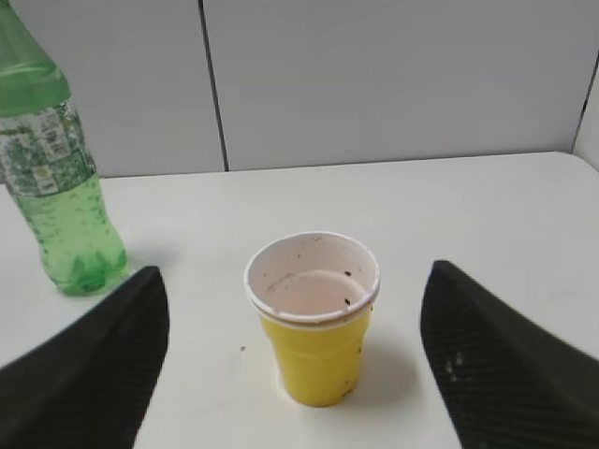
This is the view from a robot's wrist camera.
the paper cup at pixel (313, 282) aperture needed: 6.0 cm
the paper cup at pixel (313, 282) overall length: 9.2 cm
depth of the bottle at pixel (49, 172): 30.2 cm
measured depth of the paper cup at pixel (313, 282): 28.1 cm
